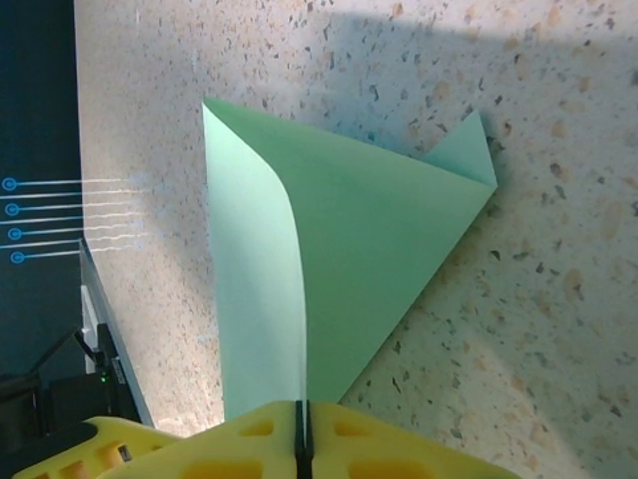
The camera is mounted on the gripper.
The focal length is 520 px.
camera depth of the spot at pixel (252, 430): 7.8 centimetres
the spot at pixel (133, 331) depth (from camera): 44.9 centimetres
distance from camera to the spot at pixel (471, 272): 10.8 centimetres
depth at the spot at pixel (102, 414): 48.3 centimetres
range the spot at pixel (252, 430) to the spot at pixel (102, 414): 47.0 centimetres
the spot at pixel (373, 251) range from camera: 11.0 centimetres
the spot at pixel (398, 443) depth value: 7.3 centimetres
